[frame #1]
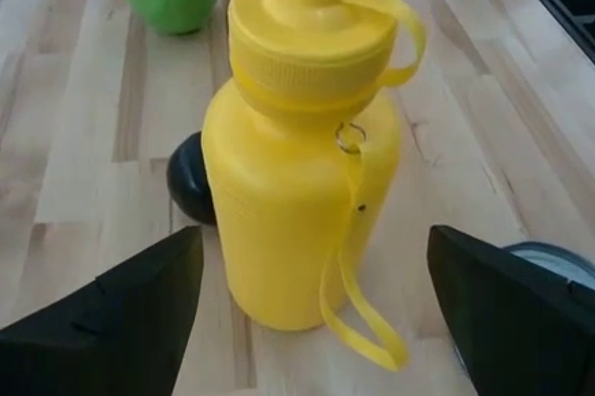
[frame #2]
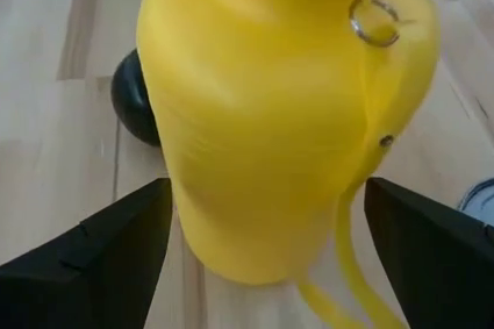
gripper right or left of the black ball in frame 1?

right

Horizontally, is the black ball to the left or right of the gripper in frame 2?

left

